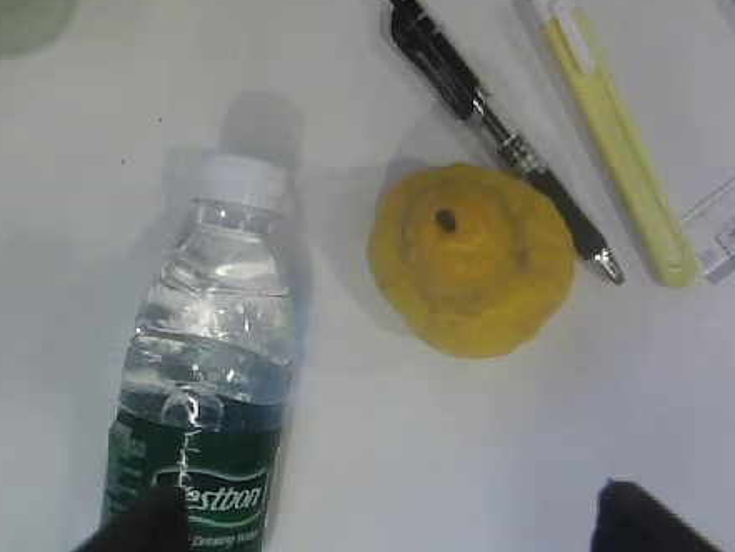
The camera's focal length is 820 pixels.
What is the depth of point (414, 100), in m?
0.323
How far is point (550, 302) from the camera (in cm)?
28.0
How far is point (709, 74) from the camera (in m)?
0.322
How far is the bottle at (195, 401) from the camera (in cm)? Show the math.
True span ≈ 5.9 cm
Opposite edges: (120, 388), (284, 417)
Span in pixels = √((284 - 120)² + (417 - 388)²) = 167 px
Depth = focal length × true span / span in pixels = 820 × 5.9 / 167 = 29.0 cm
